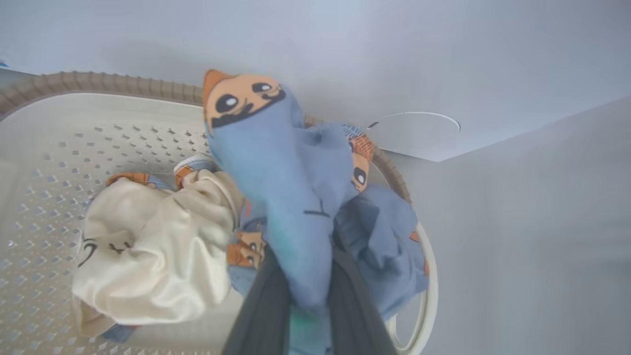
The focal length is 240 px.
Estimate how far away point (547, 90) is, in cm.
18.5
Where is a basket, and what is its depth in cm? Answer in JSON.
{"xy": [58, 148], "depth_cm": 15.9}
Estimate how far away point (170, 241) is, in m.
0.160
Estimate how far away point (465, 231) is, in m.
0.387
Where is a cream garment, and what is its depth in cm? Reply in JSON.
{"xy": [157, 257], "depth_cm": 15.5}
